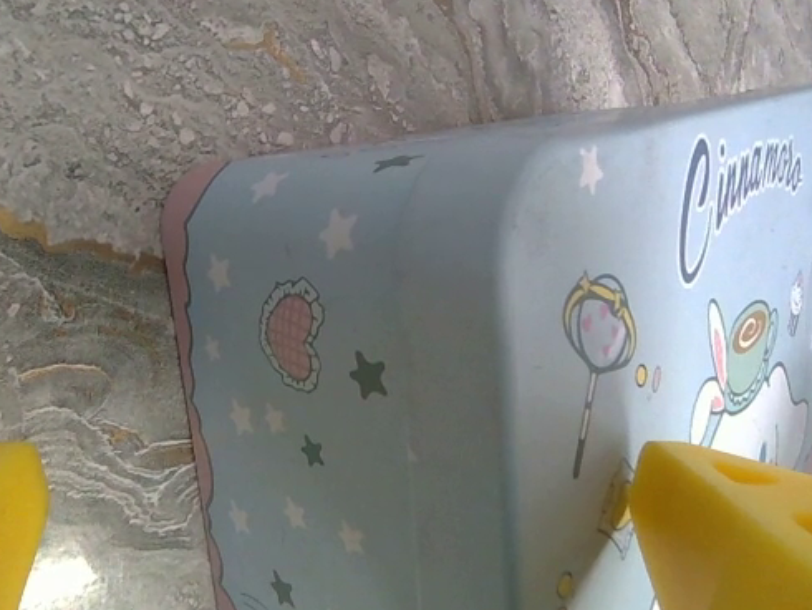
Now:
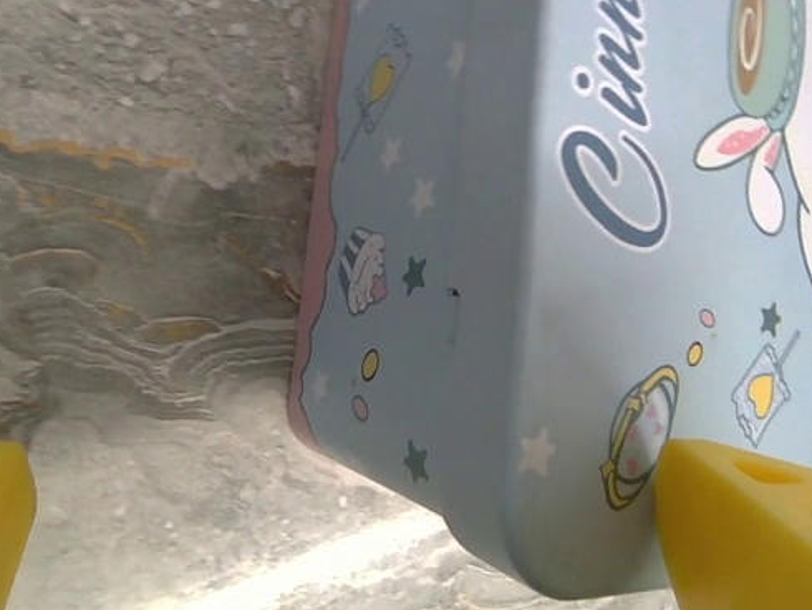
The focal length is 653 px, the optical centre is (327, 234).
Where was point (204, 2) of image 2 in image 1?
[260, 105]
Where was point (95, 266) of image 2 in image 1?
[107, 383]
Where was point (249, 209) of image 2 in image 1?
hidden
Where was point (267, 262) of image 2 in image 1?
hidden
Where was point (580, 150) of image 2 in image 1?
moved
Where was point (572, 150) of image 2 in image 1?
moved
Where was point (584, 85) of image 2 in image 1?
moved
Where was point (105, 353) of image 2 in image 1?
[100, 481]
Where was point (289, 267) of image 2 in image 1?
hidden
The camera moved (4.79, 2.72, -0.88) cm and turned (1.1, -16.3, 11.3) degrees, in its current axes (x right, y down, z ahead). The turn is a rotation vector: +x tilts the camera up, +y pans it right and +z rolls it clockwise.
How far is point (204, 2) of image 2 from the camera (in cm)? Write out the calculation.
In image 1: (260, 105)
Lens distortion: small
Without the rotation = (260, 105) rotated by (-1.1, 16.3, -11.3) degrees = (423, 114)
Shift in x = 423 - 204 = 219 px
Pixels from centre = 423 - 327 = 96 px
Depth = (focal length · move right - pixels from centre · move ahead) / shift = (653 · 4.79 - 96 · (-0.88)) / 219 = (3127.87 - (-84.48)) / 219 = 3212.35 / 219 = 14.7 cm
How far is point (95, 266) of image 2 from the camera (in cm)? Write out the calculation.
In image 1: (107, 383)
Lens distortion: small
Without the rotation = (107, 383) rotated by (-1.1, 16.3, -11.3) degrees = (332, 410)
Shift in x = 332 - 95 = 237 px
Pixels from centre = 332 - 327 = 5 px
Depth = (focal length · move right - pixels from centre · move ahead) / shift = (653 · 4.79 - 5 · (-0.88)) / 237 = (3127.87 - (-4.4)) / 237 = 3132.27 / 237 = 13.2 cm
